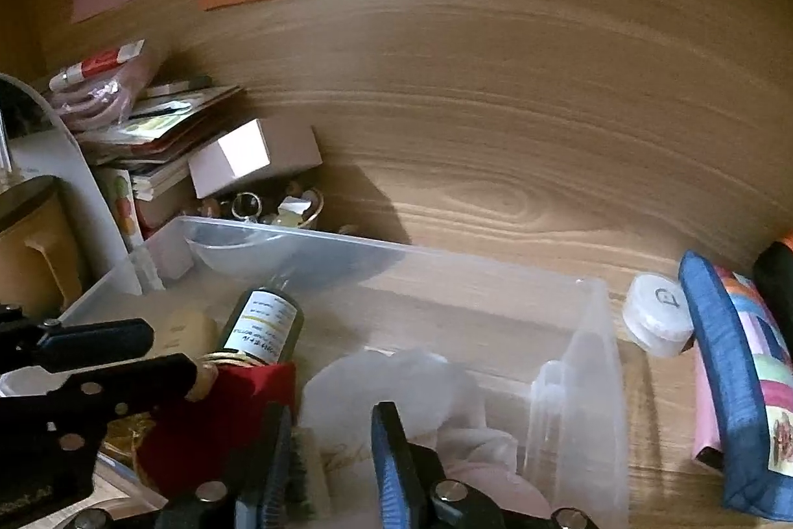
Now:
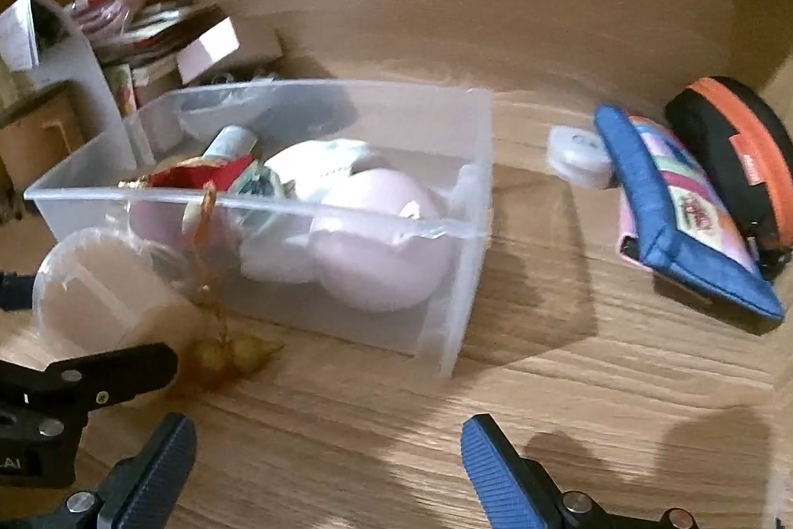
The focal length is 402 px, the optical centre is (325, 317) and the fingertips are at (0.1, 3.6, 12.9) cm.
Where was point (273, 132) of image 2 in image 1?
[313, 289]
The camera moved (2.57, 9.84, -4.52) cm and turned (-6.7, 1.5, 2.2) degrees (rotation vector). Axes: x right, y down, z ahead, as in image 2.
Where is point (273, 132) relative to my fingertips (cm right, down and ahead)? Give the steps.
Same point in image 1: (313, 289)
Lens distortion: too large to triangulate
Depth by eye: about 28.4 cm
Right of the camera: about -4.0 cm
Down from the camera: about -14.2 cm
Offset = (right, down, depth) - fingertips = (-4.0, -14.2, 28.4) - (0.1, 3.6, 12.9) = (-4.1, -17.8, 15.5) cm
Is that point where the fingertips would close? no
